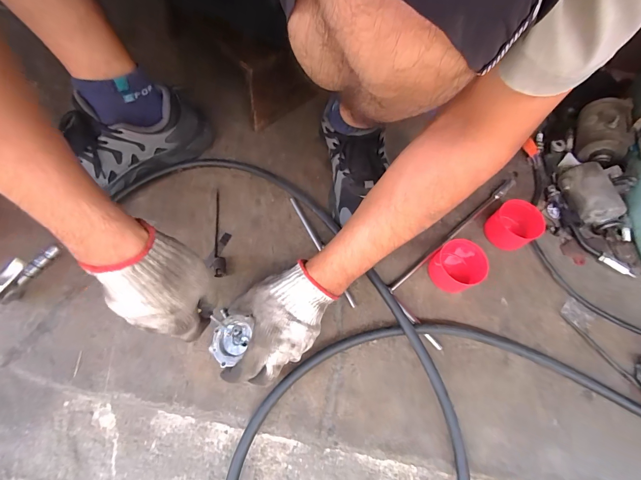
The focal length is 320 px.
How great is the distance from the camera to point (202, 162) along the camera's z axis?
0.529 metres

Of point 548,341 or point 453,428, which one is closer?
point 453,428

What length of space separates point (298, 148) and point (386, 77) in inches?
16.66

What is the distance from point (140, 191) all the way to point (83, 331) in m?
0.216

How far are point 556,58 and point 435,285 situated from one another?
32.2 cm

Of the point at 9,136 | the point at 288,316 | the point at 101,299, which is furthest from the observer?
the point at 101,299

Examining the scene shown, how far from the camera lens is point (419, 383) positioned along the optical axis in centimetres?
41.2

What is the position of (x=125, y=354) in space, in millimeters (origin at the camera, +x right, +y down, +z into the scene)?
(-247, 145, 403)

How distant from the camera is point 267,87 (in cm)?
52.6

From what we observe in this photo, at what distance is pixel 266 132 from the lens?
0.573 m

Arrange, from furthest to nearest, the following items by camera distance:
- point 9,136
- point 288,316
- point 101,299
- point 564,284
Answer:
1. point 564,284
2. point 101,299
3. point 288,316
4. point 9,136

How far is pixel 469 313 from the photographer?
17.93 inches

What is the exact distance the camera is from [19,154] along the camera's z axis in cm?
19.8

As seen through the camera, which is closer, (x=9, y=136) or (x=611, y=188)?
(x=9, y=136)

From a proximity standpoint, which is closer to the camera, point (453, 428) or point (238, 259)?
point (453, 428)

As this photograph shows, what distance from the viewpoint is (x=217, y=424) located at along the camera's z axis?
1.263 ft

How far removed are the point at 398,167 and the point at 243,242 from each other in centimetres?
26.2

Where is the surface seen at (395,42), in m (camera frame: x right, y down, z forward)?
(0.032, -0.084, 0.136)

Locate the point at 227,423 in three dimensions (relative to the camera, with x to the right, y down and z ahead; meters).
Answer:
(-0.111, 0.221, 0.381)

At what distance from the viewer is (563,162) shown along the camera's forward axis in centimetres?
58.2

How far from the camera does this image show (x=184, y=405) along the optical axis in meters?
0.381

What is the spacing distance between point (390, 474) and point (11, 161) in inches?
18.19

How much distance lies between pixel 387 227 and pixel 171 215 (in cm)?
34.6
